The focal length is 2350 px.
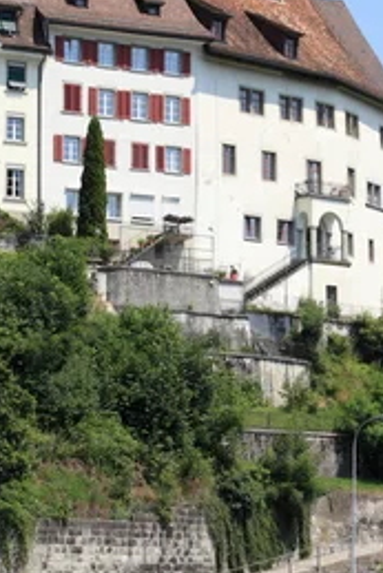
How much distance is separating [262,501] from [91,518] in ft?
26.2

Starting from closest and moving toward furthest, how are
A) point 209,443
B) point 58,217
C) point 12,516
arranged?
1. point 12,516
2. point 209,443
3. point 58,217

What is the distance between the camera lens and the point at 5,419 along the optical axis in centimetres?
5634

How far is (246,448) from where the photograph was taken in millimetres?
70230

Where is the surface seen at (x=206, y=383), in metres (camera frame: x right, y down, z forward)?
(0.45, 2.81, 68.07)

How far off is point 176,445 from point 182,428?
63 centimetres

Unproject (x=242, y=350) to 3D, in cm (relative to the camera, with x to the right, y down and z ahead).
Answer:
(168, 211, 7755)

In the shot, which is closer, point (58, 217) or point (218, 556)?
point (218, 556)

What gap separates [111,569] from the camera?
60575 millimetres

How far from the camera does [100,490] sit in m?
62.1

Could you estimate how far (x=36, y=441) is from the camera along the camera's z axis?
60516mm

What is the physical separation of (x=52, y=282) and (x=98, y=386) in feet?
10.5

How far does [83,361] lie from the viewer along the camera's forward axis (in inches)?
2613

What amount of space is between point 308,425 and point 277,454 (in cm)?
539

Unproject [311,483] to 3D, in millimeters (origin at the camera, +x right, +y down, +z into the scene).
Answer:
(3491, 5753, 68866)

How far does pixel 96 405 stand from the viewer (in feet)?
215

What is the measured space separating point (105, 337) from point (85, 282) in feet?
6.62

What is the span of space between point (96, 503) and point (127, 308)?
38.3ft

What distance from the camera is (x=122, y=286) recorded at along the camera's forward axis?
76838 mm

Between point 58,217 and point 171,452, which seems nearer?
point 171,452

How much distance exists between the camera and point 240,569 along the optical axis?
65.3 metres

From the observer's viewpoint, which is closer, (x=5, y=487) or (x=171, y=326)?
(x=5, y=487)

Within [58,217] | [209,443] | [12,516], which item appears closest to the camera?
[12,516]
